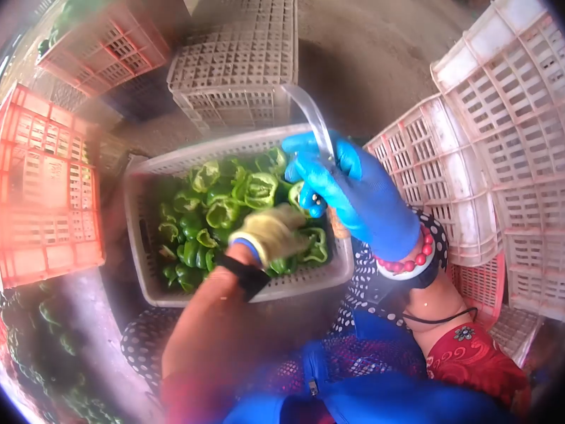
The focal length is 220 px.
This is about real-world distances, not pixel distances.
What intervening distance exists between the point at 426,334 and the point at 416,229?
19.9 centimetres

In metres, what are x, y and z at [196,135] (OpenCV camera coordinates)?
(-0.314, -0.275, 0.716)

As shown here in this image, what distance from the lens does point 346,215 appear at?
170mm

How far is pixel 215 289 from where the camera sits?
0.295 metres

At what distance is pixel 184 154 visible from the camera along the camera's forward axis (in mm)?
444

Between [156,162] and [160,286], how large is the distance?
1.032 ft

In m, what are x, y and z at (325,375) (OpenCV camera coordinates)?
(0.052, 0.193, 0.198)

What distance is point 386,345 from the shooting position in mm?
233

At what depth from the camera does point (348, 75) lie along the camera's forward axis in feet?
2.450

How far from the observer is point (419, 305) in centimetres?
22.2

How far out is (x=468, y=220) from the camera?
0.810ft

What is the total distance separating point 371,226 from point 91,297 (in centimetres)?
61.1

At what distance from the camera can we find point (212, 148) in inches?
17.49

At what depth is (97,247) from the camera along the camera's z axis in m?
0.342

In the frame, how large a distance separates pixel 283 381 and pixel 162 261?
1.410 feet

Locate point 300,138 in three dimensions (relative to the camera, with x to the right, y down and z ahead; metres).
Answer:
(0.018, -0.073, 0.207)
